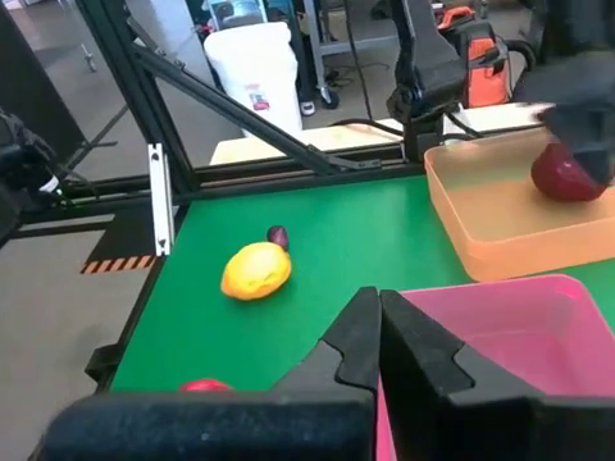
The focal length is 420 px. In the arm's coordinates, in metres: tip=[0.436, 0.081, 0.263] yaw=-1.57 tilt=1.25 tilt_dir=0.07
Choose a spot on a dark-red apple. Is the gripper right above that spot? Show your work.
Dark-red apple: pixel (568, 173)
Where the gripper would land: below the image
Gap right in the image: about 0.208 m
Gap up in the image: about 0.333 m
Image right, in the arm's axes = (cos(yaw), sin(yaw)) = (cos(-1.57), sin(-1.57)) = (0.001, -1.000)
Image up, in the arm's axes = (-sin(yaw), cos(yaw)) = (1.000, 0.001)
Move = gap right * image right + gap up * image up = 0.208 * (0.001, -1.000) + 0.333 * (1.000, 0.001) = (0.333, -0.208) m
New position = tip + move = (0.436, 0.081) + (0.333, -0.208) = (0.769, -0.127) m
Distance to move = sqrt(0.333^2 + (-0.208)^2) = 0.393 m
Lined up (within 0.02 m)? 0.393 >= 0.02, so no
